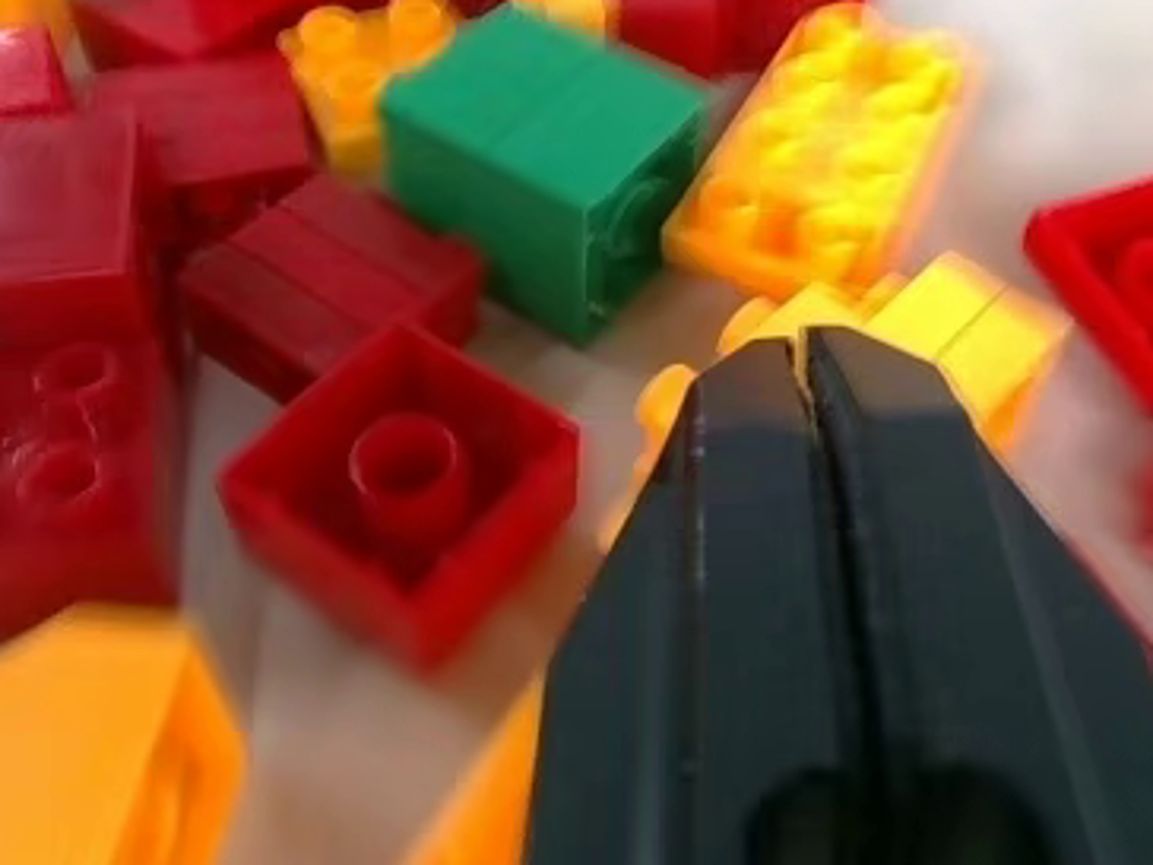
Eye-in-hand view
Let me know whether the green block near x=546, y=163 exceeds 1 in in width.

Yep.

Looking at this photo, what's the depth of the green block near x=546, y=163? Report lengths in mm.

163

